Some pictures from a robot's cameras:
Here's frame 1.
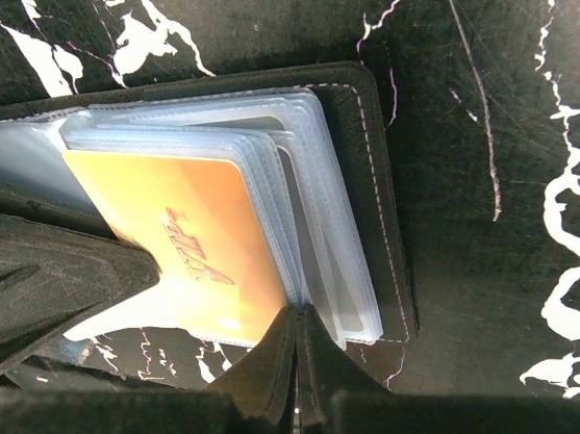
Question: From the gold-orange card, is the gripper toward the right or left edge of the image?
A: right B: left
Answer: A

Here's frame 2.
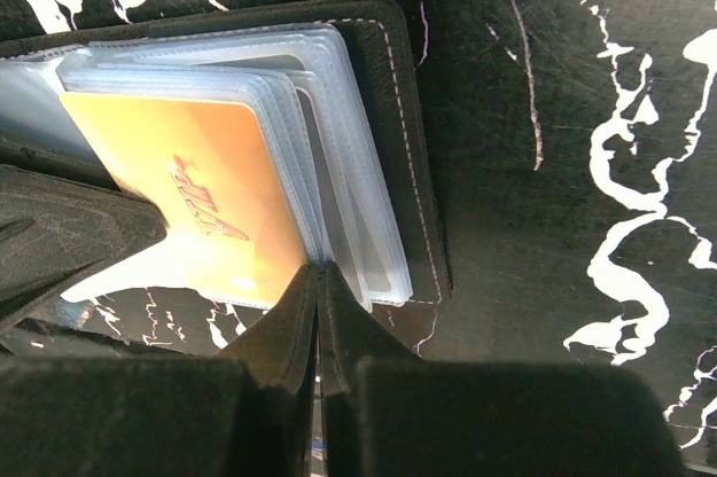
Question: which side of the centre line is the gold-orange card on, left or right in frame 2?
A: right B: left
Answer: B

